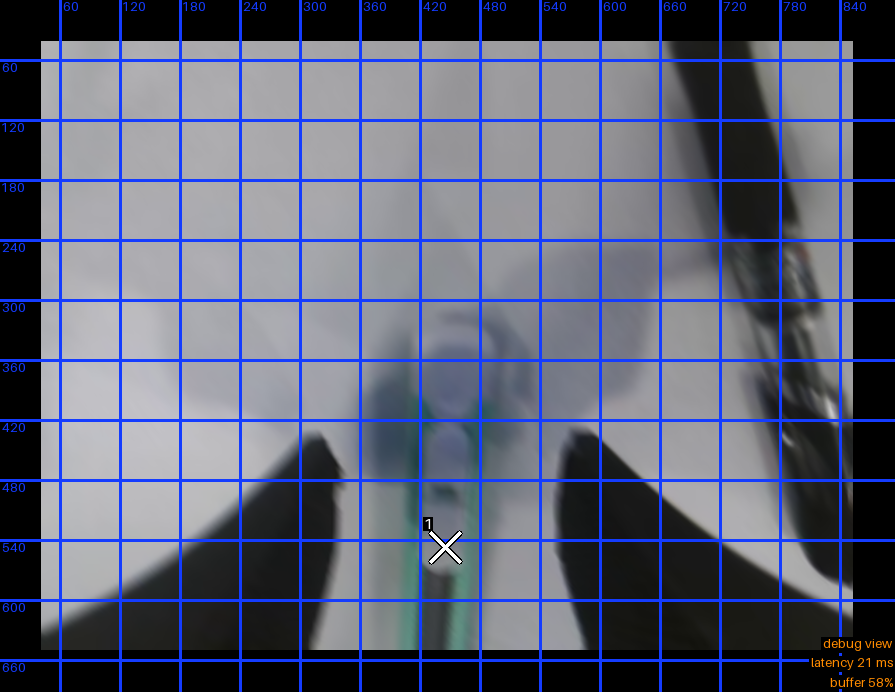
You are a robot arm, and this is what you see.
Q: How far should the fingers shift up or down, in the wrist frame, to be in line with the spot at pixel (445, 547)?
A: 20 mm down
